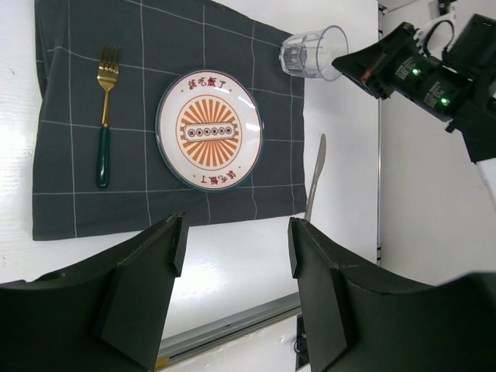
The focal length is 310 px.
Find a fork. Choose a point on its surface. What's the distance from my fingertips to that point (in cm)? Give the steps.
Where the fingertips would meet: at (235, 222), depth ≈ 14.9 cm
Fork: at (107, 75), depth ≈ 40.8 cm
Forward = object depth - fingertip depth = 40.8 - 14.9 = 25.9 cm
Right of the fingertips ≈ -18.4 cm
Down from the fingertips ≈ -17.0 cm
Total distance = √(forward² + right² + down²) = √(25.9² + (-18.4)² + (-17.0)²) = 36.0 cm
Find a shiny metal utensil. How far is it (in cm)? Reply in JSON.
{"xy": [321, 158], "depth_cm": 67.9}
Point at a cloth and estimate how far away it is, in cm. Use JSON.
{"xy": [167, 39], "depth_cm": 45.5}
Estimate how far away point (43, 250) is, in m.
0.38
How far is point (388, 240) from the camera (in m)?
0.88
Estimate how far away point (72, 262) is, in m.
0.40
